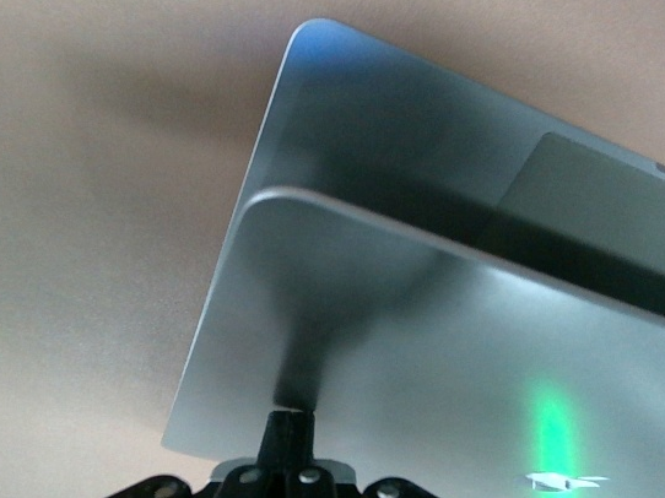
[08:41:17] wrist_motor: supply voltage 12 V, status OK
Input: How far from pixel (297, 318) is the lid at (438, 367)? Roughly is fine.
Output: roughly 2 inches
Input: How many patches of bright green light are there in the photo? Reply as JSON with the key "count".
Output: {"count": 1}
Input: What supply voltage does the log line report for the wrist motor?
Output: 12 V
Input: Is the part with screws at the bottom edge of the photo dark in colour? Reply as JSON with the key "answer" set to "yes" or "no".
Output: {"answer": "yes"}
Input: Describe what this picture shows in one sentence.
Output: A partly open silver laptop rests on a beige surface, with part of a gripper showing at the bottom edge.
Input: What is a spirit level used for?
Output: It is used to check whether a surface is perfectly horizontal or vertical.
